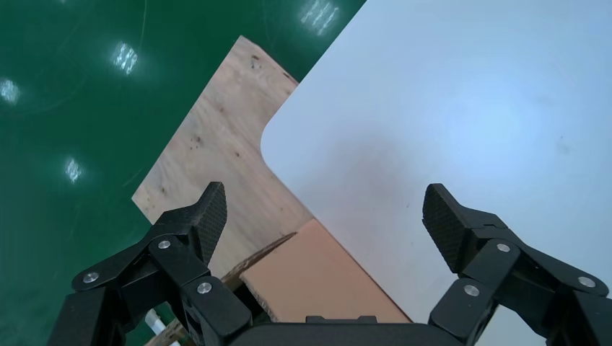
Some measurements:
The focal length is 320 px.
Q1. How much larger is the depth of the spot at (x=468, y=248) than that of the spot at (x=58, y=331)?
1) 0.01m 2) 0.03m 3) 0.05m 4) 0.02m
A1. 3)

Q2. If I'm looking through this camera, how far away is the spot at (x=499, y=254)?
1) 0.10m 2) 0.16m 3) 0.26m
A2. 1)

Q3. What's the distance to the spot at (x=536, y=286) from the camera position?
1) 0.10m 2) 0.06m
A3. 1)

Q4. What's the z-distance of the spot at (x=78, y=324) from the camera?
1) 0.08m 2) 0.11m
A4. 1)

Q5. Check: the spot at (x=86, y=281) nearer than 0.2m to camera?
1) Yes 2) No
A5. 1)

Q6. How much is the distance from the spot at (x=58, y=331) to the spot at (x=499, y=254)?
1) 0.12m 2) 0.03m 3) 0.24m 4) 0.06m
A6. 1)

